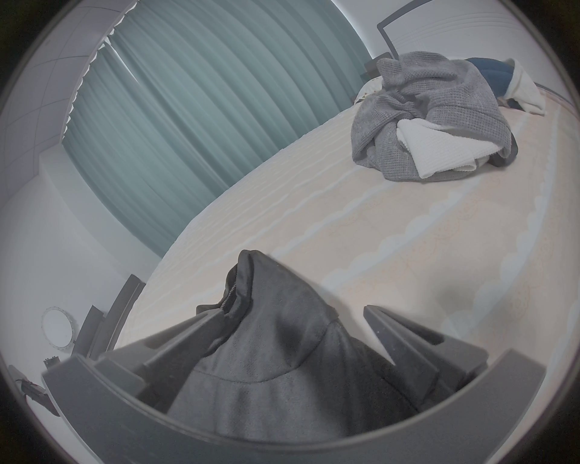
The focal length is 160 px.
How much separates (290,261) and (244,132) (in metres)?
1.295

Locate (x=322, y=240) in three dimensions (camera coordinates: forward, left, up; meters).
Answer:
(0.171, -0.036, -0.009)

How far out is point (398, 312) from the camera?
0.081 m

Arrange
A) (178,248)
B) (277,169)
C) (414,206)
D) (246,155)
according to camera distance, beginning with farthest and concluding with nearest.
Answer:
1. (246,155)
2. (178,248)
3. (277,169)
4. (414,206)

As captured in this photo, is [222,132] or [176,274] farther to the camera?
[222,132]

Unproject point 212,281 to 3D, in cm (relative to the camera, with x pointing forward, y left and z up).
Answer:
(25.2, 13.6, -8.7)

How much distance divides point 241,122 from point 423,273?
1392 mm

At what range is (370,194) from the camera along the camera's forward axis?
173 millimetres

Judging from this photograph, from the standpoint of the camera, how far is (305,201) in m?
0.255

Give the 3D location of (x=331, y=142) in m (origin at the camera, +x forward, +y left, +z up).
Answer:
(0.417, -0.125, 0.262)

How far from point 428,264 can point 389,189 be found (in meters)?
0.104

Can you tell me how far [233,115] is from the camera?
1.008m

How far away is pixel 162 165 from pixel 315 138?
147.8cm

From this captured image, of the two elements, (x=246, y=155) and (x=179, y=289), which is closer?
(x=179, y=289)

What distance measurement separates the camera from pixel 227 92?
2.912 feet

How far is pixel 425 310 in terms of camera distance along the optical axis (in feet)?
0.235

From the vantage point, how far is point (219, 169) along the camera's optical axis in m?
1.278

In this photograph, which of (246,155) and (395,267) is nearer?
(395,267)

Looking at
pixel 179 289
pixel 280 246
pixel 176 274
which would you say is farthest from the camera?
pixel 176 274

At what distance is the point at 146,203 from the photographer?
55.00 inches

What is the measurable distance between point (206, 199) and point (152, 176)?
2.129 feet

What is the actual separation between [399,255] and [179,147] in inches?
64.70

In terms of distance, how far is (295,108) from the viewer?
3.344 feet
